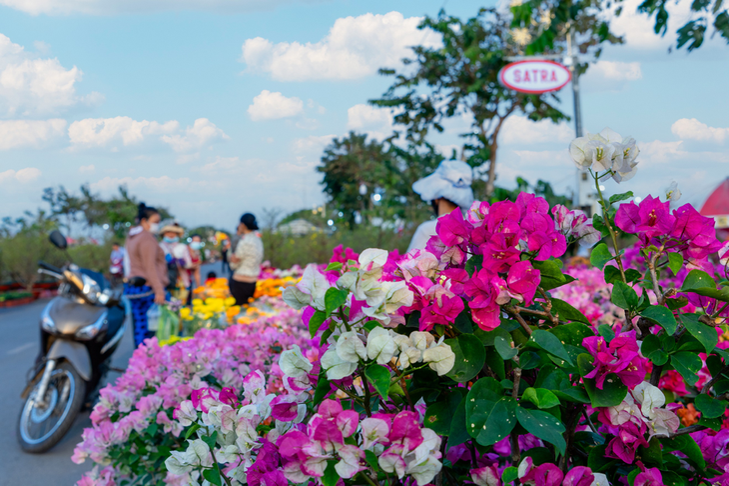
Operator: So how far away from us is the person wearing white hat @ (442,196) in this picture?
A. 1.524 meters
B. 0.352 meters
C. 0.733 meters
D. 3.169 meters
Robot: D.
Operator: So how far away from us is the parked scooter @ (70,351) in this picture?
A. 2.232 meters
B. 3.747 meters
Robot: B.
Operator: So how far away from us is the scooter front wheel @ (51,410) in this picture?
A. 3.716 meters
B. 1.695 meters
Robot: A.
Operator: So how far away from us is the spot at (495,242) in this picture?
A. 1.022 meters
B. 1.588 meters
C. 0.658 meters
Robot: B.
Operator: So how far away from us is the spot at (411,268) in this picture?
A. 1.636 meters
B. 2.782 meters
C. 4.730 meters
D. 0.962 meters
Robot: A.
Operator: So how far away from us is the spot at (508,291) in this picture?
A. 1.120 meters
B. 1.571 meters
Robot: B.
